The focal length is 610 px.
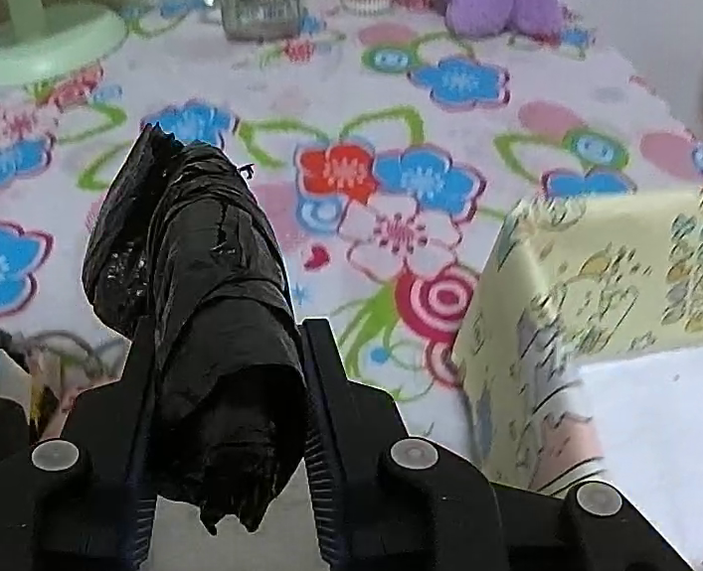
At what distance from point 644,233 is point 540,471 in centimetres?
10.5

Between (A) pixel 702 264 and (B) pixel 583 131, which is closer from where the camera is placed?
(A) pixel 702 264

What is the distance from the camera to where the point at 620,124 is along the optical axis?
0.426 m

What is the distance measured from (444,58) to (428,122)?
0.368 feet

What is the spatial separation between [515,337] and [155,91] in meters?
0.385

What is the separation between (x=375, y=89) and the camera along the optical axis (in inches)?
18.01

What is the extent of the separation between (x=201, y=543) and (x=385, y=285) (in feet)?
0.561

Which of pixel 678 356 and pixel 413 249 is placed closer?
pixel 678 356

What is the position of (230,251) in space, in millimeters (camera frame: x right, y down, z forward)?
(-21, -6, 106)

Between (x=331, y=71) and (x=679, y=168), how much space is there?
286 mm

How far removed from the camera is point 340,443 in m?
0.086

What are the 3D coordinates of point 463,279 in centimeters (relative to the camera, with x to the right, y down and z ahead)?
(5.8, -0.2, 31.6)

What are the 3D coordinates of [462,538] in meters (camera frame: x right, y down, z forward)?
(0.014, 0.030, 0.068)

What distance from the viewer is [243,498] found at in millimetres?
95

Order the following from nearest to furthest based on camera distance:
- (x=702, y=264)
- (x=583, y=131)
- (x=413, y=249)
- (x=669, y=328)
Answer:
(x=702, y=264), (x=669, y=328), (x=413, y=249), (x=583, y=131)

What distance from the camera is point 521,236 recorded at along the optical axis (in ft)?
0.632

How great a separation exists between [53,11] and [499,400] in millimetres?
604

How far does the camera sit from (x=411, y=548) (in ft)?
0.234

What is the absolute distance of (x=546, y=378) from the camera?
161mm

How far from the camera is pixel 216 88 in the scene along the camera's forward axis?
462mm

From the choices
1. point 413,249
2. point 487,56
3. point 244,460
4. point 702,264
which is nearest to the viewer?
point 244,460

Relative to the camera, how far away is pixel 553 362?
15.9 cm

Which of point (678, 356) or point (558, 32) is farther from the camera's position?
point (558, 32)
